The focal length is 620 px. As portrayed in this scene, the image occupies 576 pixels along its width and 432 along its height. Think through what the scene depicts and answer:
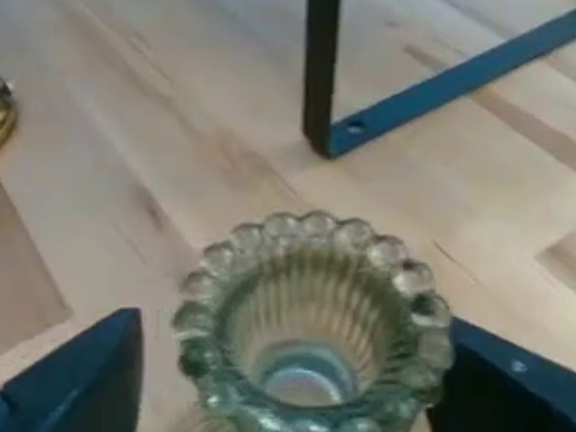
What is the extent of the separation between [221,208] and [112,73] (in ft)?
0.31

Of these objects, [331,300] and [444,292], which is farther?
[444,292]

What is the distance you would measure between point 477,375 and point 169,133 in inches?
7.19

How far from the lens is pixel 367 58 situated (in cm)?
28.2

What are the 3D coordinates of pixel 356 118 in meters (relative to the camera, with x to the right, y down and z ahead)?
(0.026, -0.039, 0.252)

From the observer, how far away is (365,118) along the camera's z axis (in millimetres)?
253

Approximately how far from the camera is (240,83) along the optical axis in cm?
26.8

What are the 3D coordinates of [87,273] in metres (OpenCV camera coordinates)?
(-0.066, 0.019, 0.198)

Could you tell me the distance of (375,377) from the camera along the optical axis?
91 mm

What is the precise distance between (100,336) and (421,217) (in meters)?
0.15

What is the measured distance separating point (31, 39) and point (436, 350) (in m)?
0.26

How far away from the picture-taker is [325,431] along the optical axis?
7.8cm

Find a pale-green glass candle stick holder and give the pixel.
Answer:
[300, 383]

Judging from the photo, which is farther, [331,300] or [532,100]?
[532,100]

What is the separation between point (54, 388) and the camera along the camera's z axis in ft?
0.23

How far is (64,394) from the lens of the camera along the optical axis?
0.227 ft

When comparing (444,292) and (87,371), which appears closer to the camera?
(87,371)

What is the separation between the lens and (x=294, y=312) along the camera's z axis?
0.317ft
